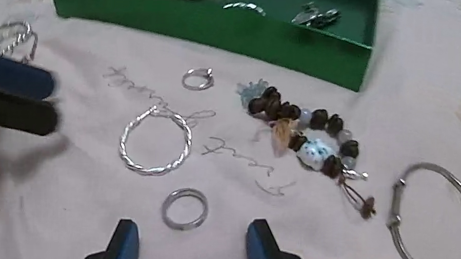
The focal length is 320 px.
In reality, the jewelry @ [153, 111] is 40 mm wide.
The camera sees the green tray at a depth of 175 mm.
